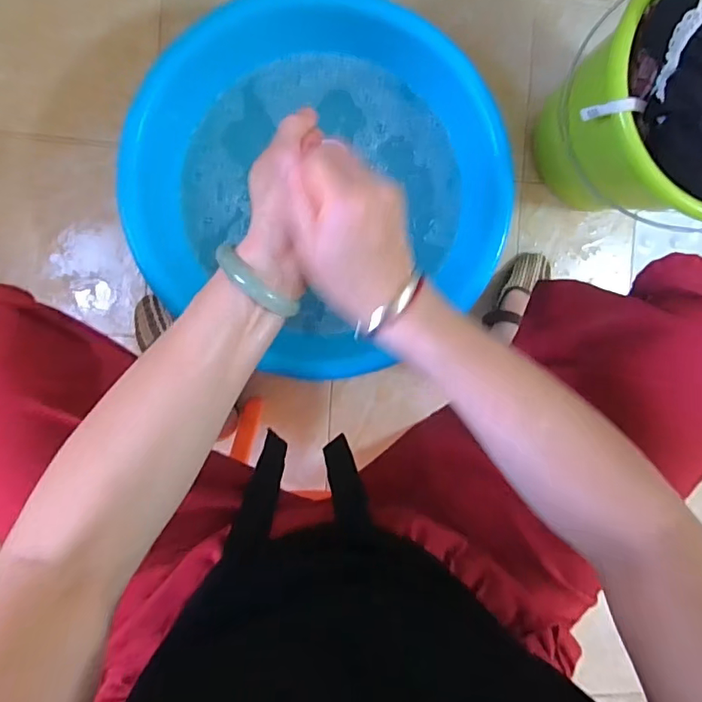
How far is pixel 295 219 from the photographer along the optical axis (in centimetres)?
30.1

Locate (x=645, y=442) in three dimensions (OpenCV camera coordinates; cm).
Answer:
(24.2, 7.0, 41.5)

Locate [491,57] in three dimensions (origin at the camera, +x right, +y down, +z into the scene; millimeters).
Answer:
(236, -491, 757)

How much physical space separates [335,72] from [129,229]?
1.178ft

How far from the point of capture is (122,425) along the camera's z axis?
30.2 centimetres

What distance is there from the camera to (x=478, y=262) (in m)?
0.666

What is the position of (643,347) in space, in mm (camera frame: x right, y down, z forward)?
(252, -7, 423)

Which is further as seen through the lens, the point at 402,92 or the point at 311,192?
the point at 402,92

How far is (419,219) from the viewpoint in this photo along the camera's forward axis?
724 mm

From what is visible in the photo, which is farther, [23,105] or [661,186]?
[23,105]

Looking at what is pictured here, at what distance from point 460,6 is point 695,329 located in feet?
2.115

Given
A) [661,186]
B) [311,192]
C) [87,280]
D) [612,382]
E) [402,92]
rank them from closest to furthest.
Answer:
[311,192]
[612,382]
[661,186]
[402,92]
[87,280]

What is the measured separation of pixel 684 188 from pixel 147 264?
0.639m

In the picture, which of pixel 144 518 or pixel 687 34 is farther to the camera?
pixel 687 34

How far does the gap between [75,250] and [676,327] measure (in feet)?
2.598

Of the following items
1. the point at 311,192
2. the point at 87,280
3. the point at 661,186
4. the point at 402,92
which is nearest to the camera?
the point at 311,192

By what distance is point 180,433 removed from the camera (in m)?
0.316

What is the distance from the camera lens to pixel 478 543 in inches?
18.95

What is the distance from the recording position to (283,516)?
0.483 metres

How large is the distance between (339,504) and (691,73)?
56.0cm

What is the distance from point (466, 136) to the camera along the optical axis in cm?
66.6

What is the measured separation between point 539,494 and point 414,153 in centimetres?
54.2

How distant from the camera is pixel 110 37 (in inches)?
28.60
